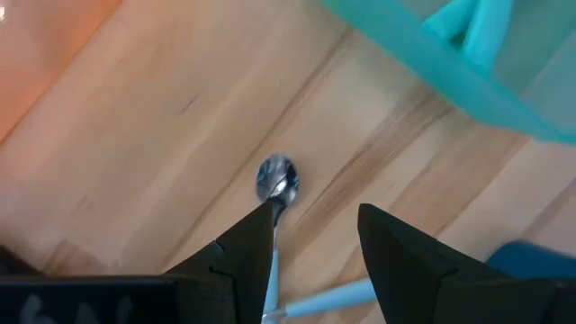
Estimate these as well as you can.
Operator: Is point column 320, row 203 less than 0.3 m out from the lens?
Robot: yes
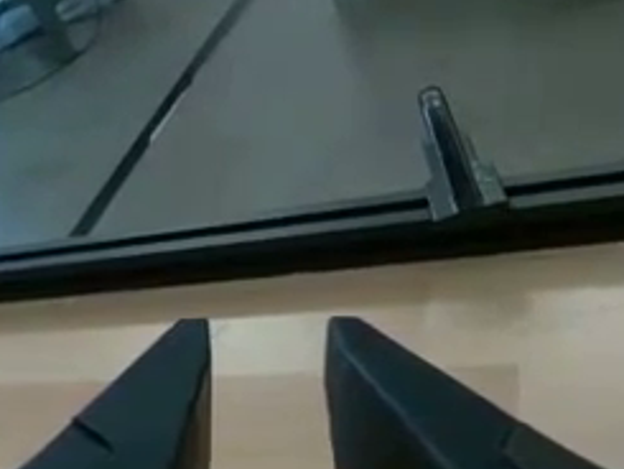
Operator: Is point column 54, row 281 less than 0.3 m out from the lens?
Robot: no
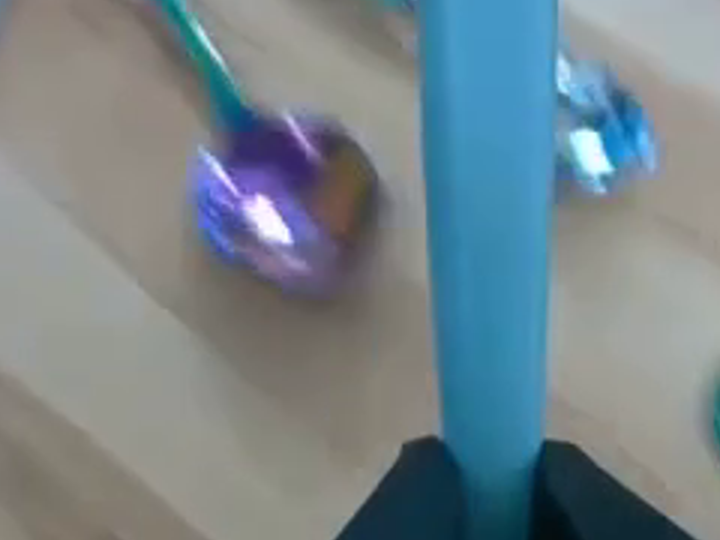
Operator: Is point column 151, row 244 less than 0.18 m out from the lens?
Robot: no
